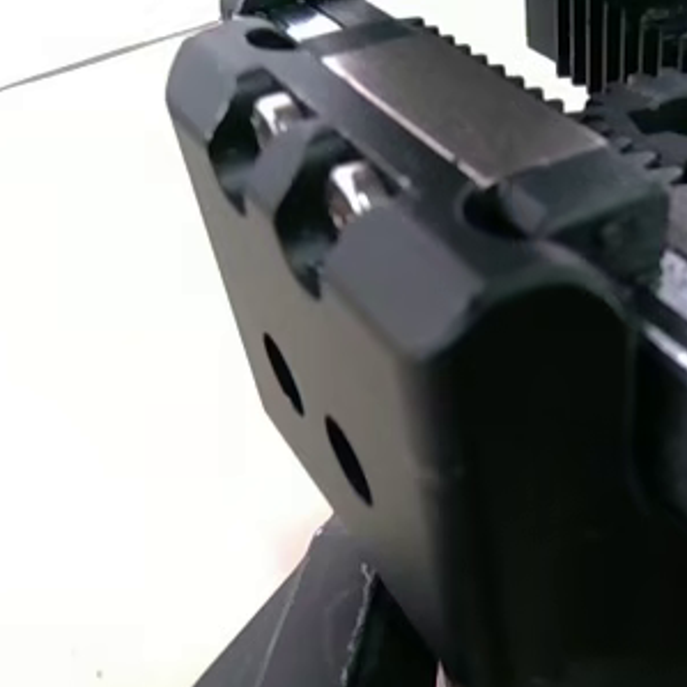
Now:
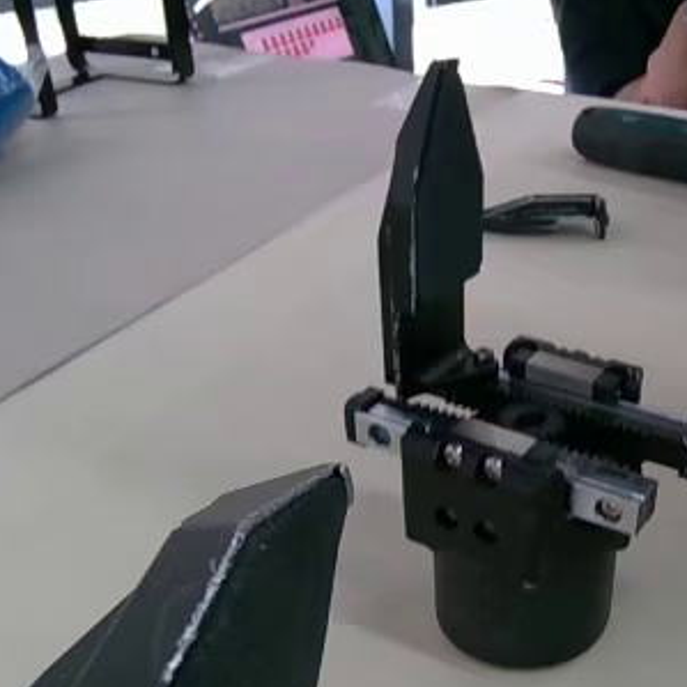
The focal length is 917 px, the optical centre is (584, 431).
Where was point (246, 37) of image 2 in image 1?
out of view
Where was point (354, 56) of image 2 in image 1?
out of view
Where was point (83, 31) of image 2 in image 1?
out of view
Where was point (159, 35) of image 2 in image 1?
out of view
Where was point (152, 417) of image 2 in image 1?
hidden
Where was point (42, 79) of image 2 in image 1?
out of view
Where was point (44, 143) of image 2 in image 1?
out of view
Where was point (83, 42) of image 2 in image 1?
out of view
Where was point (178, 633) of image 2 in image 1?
on the gripper
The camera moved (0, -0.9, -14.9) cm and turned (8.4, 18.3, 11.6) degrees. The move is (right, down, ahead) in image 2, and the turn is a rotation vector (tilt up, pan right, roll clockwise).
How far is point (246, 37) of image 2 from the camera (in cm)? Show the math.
Same point in image 1: out of view, so can't triangulate
Depth by eye ≈ 97.6 cm
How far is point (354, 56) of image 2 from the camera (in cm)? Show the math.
Same point in image 1: out of view, so can't triangulate
Depth by eye ≈ 114.3 cm
